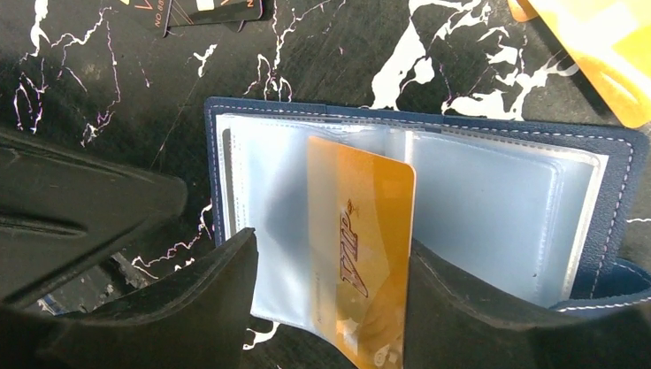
(1) how far away is the surface at [92, 176] from the camera in this shot
(A) 180 mm
(B) 73 mm
(C) 115 mm
(D) 47 mm
Solution: C
(2) depth of the surface at [293, 227] relative to the surface at [484, 164], how much more
(A) 35 mm
(B) 75 mm
(C) 23 mm
(D) 51 mm
Solution: A
(3) Quick one: depth of the surface at [381, 293]?
(A) 130 mm
(B) 66 mm
Solution: A
(4) Estimate the true distance between the surface at [484, 164] and the surface at [293, 227].
(A) 79 mm
(B) 46 mm
Solution: A
(5) i need the depth for the surface at [109, 186]
(A) 118 mm
(B) 70 mm
Solution: A
(6) Estimate the distance from the camera to the surface at [340, 332].
(A) 149 mm
(B) 277 mm
Solution: A
(7) What's the distance from my viewpoint to the surface at [110, 130]?
(A) 198 mm
(B) 406 mm
Solution: A
(8) How far apart are the surface at [381, 293] and the surface at [110, 130] in real space, point to point?
(A) 161 mm
(B) 37 mm
(C) 338 mm
(D) 77 mm
Solution: A
